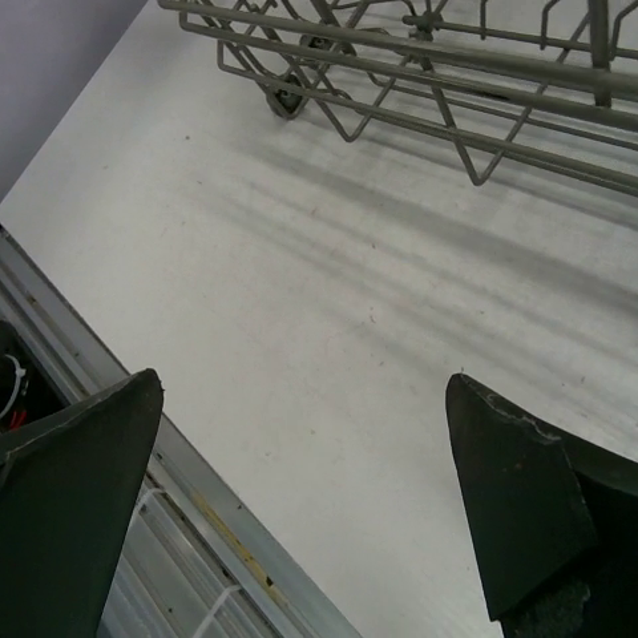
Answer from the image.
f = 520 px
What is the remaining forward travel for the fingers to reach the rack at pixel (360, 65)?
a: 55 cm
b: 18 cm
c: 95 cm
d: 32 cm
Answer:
b
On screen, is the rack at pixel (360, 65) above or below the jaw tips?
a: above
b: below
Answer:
a
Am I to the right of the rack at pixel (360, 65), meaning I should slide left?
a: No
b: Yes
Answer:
a
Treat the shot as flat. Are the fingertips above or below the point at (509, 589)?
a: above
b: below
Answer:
a
